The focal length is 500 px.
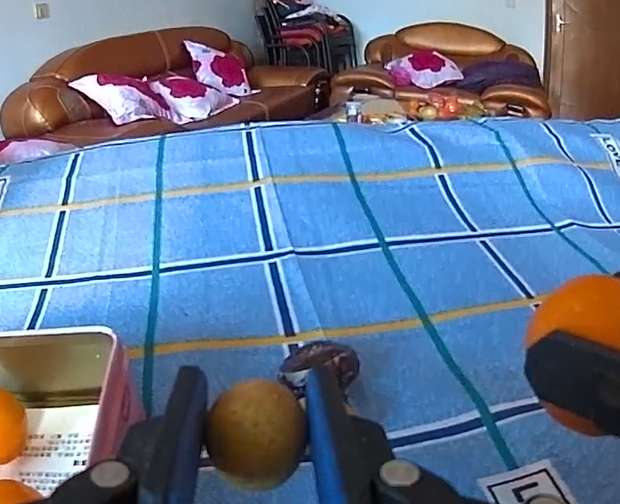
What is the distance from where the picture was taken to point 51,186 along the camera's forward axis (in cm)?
36.6

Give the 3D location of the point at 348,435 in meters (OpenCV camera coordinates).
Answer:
(0.008, 0.036, 0.092)

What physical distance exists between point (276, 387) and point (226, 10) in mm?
4220

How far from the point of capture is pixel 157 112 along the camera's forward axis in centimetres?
217.9

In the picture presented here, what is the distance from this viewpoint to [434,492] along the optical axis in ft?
0.243

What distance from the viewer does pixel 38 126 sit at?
79.14 inches

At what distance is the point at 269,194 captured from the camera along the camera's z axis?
372 mm

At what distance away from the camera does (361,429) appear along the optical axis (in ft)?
0.311

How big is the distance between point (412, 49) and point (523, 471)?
382.4 cm

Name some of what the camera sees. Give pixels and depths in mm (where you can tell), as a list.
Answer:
- blue checked cloth (348, 229): 350 mm
- open pink tin (114, 391): 171 mm
- small yellow-brown fruit (254, 444): 103 mm
- dark wrinkled fruit (345, 362)

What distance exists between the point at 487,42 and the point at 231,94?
2.071 m

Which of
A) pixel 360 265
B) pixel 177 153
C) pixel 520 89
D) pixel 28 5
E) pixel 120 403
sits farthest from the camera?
pixel 520 89

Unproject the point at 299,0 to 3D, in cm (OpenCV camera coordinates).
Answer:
(-4.8, -216.2, 384.3)

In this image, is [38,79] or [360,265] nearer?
[360,265]

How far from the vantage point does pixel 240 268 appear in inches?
12.51

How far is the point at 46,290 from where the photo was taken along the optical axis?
0.965ft

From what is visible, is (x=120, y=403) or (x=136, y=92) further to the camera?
(x=136, y=92)

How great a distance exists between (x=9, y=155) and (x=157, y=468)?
141.6 centimetres
